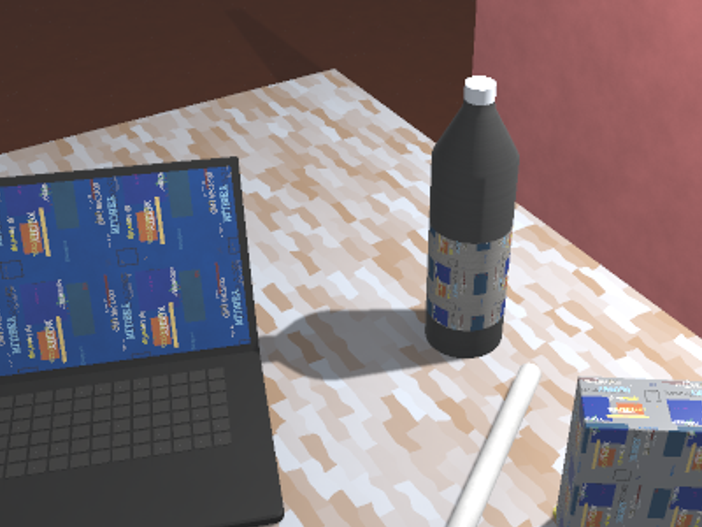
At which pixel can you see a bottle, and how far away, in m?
(471,227), 0.970 m

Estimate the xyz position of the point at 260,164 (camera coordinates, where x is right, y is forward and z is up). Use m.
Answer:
(-0.127, 1.415, 0.141)

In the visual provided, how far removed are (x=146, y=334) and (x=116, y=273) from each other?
7.2cm

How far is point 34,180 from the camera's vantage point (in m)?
1.006

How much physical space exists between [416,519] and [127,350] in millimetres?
361

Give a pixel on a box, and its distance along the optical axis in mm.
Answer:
[695, 475], 768 mm

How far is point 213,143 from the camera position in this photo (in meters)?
1.464

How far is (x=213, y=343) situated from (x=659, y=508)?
49.8 cm

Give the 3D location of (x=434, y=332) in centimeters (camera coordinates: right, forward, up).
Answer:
(9.2, 107.6, -7.6)

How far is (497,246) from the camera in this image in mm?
992

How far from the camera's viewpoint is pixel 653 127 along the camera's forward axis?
147.6 cm

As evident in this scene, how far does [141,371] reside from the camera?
3.450ft

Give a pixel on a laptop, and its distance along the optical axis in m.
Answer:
(74, 368), 1.048 m

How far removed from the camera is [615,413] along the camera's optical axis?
758 mm

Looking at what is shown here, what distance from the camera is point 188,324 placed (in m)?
1.056

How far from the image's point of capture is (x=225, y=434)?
97.4cm
